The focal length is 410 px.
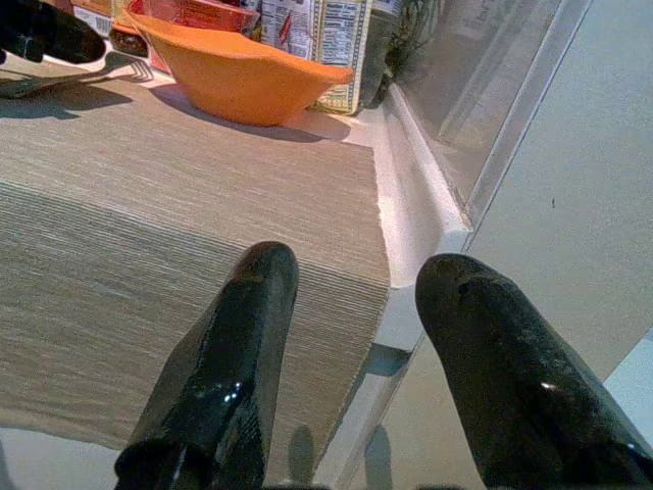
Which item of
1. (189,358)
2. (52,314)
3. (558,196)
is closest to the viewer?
(189,358)

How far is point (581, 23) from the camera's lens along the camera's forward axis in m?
0.130

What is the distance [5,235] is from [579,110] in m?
0.241

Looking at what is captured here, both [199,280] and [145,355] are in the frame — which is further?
[145,355]

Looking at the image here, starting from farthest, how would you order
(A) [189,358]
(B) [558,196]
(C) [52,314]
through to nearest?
(C) [52,314] → (B) [558,196] → (A) [189,358]

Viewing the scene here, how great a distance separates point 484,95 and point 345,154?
0.534 feet

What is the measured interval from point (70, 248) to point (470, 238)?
0.176m

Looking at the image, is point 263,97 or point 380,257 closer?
point 380,257

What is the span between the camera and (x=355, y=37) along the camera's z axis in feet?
1.548

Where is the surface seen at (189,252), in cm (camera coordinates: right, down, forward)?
(-6.0, 0.5, 18.1)

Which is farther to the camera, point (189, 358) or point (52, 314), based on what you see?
point (52, 314)

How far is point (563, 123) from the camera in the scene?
14.3 centimetres

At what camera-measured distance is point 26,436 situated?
10.96 inches

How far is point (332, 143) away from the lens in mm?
371

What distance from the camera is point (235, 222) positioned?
0.196 meters

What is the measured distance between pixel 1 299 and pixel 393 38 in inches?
22.15

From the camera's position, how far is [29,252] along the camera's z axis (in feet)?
0.623

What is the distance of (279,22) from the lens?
1.623ft

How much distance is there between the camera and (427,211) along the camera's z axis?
0.678 ft

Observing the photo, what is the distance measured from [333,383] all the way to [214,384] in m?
0.160

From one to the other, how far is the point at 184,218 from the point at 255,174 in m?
0.081

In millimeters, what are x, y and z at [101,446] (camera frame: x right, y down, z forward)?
(-149, 135, 272)

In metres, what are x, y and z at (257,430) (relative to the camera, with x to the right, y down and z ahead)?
(-0.011, 0.029, 0.064)
